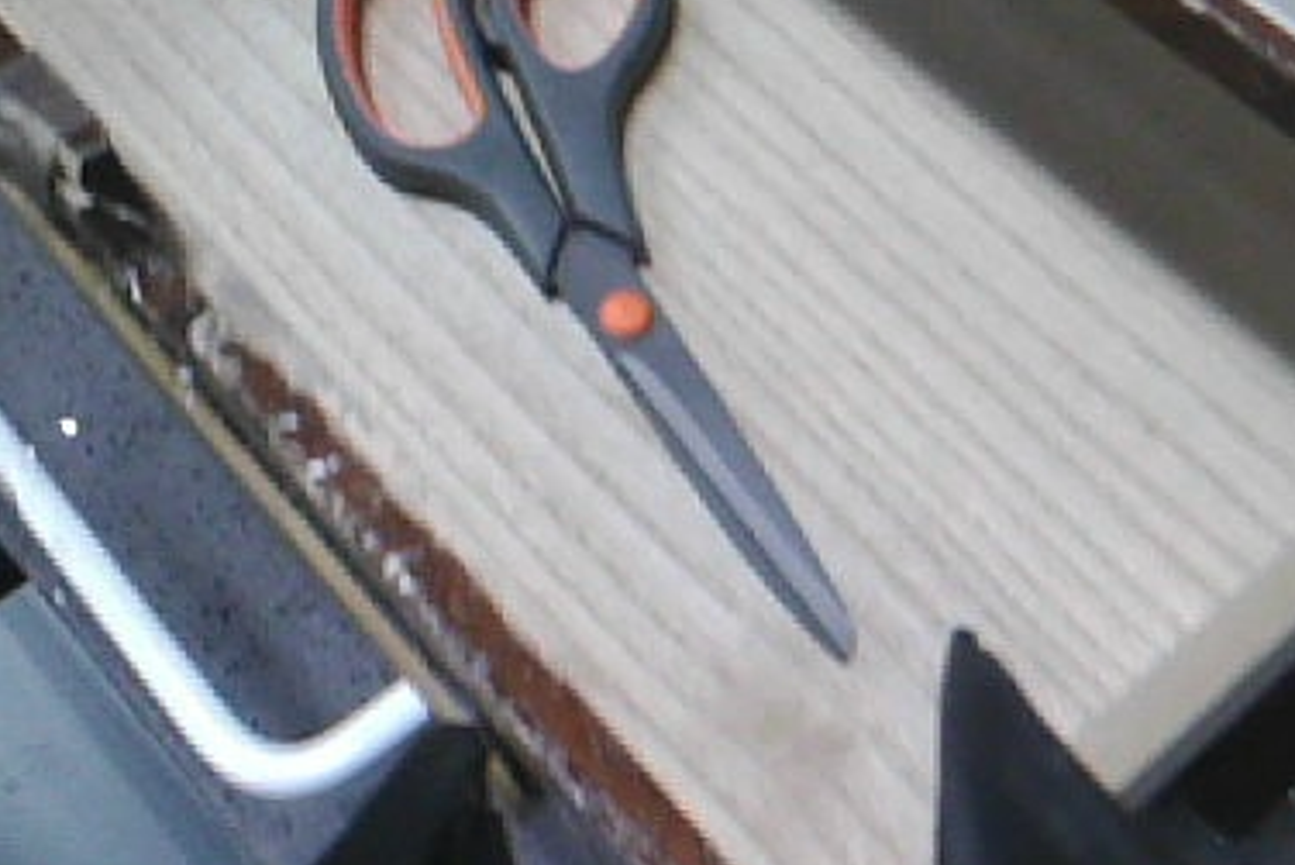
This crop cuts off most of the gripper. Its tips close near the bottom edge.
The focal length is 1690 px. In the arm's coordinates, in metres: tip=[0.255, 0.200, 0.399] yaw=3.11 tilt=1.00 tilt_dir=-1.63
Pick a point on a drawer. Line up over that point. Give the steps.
Drawer: at (1096, 380)
Spot straight below the gripper: below the picture
Error right in the picture ≈ 0.078 m
Error up in the picture ≈ 0.152 m
Picture right, in the arm's axes = (cos(yaw), sin(yaw)) = (cos(3.11), sin(3.11)) = (-1.000, 0.032)
Picture up, in the arm's axes = (-sin(yaw), cos(yaw)) = (-0.032, -1.000)
Move = error right × picture right + error up × picture up = 0.078 × (-1.000, 0.032) + 0.152 × (-0.032, -1.000) = (-0.083, -0.150) m
New position = tip + move = (0.255, 0.200) + (-0.083, -0.150) = (0.172, 0.050) m
Length of the move = √((-0.083)² + (-0.150)²) = 0.171 m
Lined up before moving (within 0.02 m)? 0.171 ≥ 0.02, so no
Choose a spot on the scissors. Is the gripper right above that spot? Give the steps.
Scissors: at (559, 198)
Spot straight below the gripper: below the picture
Error right in the picture ≈ -0.028 m
Error up in the picture ≈ 0.191 m
Picture right, in the arm's axes = (cos(yaw), sin(yaw)) = (cos(3.11), sin(3.11)) = (-1.000, 0.032)
Picture up, in the arm's axes = (-sin(yaw), cos(yaw)) = (-0.032, -1.000)
Move = error right × picture right + error up × picture up = -0.028 × (-1.000, 0.032) + 0.191 × (-0.032, -1.000) = (0.022, -0.192) m
New position = tip + move = (0.255, 0.200) + (0.022, -0.192) = (0.277, 0.008) m
Length of the move = √(0.022² + (-0.192)²) = 0.193 m
Lined up (within 0.02 m)? 0.193 ≥ 0.02, so no
